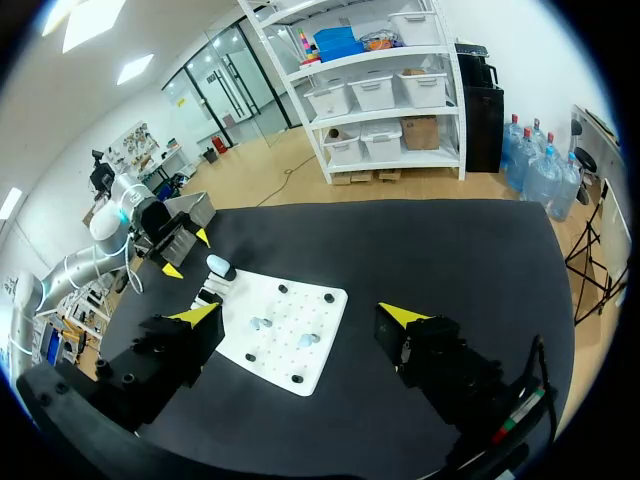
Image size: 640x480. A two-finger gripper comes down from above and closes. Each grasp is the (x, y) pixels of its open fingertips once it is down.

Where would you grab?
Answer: [[253, 342], [275, 308]]

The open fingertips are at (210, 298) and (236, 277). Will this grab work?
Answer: No

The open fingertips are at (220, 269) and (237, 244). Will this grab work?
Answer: No

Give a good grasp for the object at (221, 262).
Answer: [[217, 280], [230, 260]]

